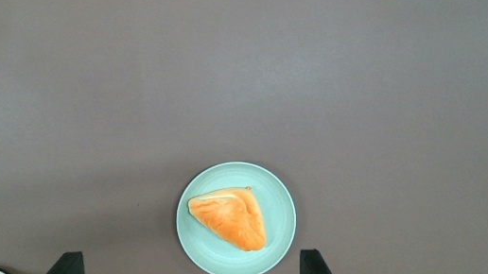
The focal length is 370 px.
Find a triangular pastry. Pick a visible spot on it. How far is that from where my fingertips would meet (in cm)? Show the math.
Where the fingertips would meet: pixel (196, 248), depth ~ 15.5 cm
Triangular pastry: pixel (230, 217), depth ~ 59.4 cm
Ahead = object depth - fingertip depth = 59.4 - 15.5 = 43.9 cm
Right of the fingertips ~ 2.8 cm
Down from the fingertips ~ 10.0 cm
Total distance = sqrt(ahead**2 + right**2 + down**2) = sqrt(43.9**2 + 2.8**2 + 10.0**2) = 45.1 cm
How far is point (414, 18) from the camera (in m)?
0.631
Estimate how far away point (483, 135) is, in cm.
63.7
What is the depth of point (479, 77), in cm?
63.4
